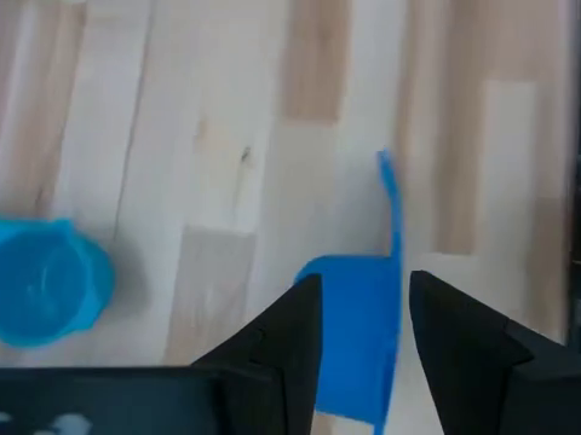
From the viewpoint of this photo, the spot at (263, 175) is 9.8 in away.
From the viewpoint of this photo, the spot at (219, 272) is 9.7 in away.
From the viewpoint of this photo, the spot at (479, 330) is 2.6 in away.
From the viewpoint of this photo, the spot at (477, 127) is 9.1 in away.
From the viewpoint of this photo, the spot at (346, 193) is 9.4 in away.
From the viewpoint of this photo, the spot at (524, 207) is 8.7 in away.
